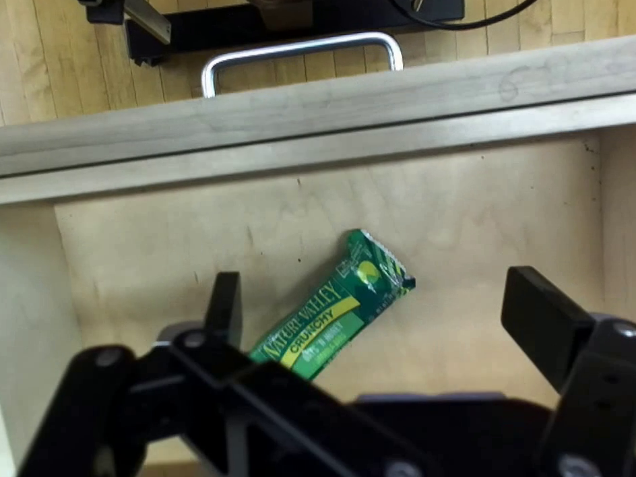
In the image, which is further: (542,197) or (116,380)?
(542,197)

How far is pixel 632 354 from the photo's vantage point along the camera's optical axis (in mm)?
114

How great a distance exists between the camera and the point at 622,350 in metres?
0.116

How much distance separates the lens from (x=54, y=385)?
30.0 cm

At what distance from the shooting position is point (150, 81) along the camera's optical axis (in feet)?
2.852

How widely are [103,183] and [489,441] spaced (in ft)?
0.625

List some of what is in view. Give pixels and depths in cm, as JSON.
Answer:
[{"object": "bar", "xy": [333, 308], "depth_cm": 28.2}]

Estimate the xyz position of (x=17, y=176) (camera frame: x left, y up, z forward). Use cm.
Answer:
(13.8, 2.8, 21.8)

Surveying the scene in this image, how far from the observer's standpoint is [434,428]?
0.302 feet

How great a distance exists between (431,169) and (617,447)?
9.92 inches

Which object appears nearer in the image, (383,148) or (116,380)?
(116,380)

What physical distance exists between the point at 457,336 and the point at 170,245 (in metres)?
0.199

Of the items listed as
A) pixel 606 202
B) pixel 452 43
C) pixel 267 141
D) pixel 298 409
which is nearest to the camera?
pixel 298 409

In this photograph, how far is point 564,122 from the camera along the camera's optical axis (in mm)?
222

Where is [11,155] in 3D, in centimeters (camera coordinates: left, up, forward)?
(13.9, 3.7, 21.3)

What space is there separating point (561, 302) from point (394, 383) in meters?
0.216

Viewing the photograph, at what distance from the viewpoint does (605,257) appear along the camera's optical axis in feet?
1.011

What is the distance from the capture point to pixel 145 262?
325mm
